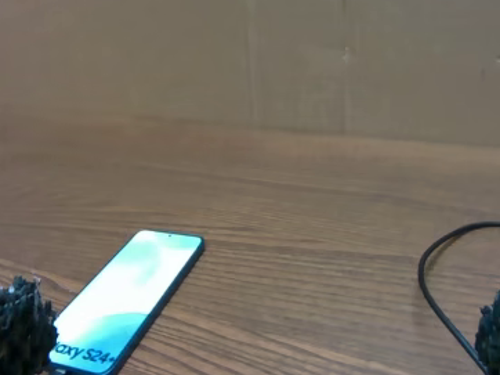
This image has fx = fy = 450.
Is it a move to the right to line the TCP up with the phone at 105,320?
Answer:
no
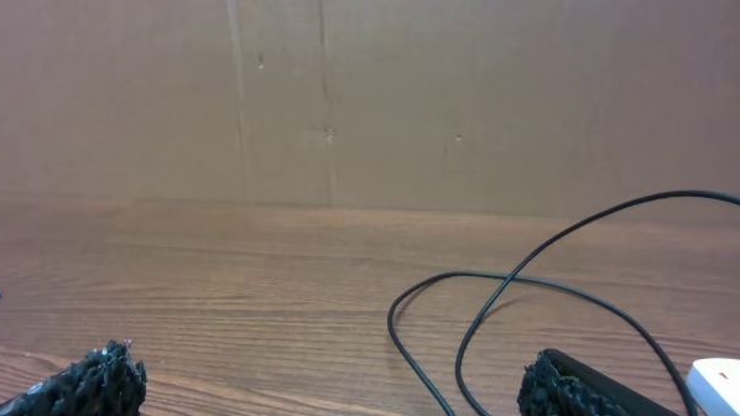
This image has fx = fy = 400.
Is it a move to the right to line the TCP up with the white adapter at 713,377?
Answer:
yes
